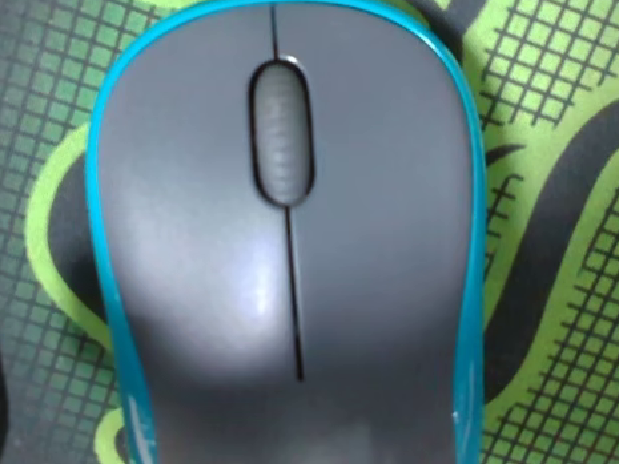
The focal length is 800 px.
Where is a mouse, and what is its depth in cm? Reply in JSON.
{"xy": [286, 169], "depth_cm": 10.5}
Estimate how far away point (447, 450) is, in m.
0.115
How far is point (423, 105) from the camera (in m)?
0.111
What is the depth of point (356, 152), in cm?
10.7
